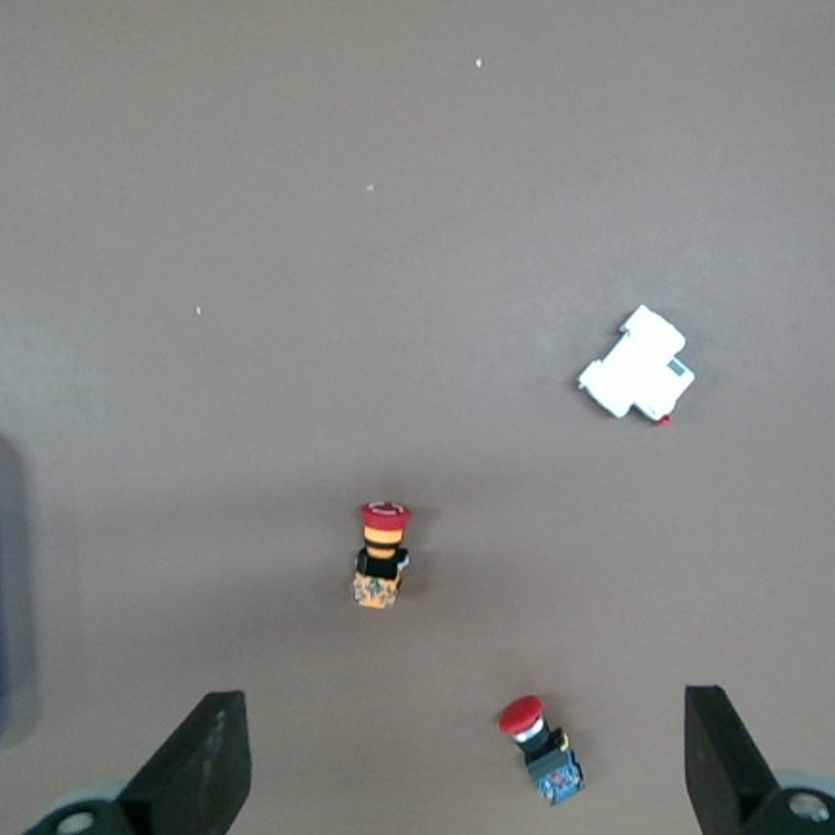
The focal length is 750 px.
the white moulded plastic breaker block near (x=640, y=375) lateral offset from jaws (inches; positive means right): 4.3
wrist image vertical delta from the tool axis to the white moulded plastic breaker block near (x=640, y=375) (inches; positive means down): -2.2
end effector approach distance the white moulded plastic breaker block near (x=640, y=375) (inches): 15.8
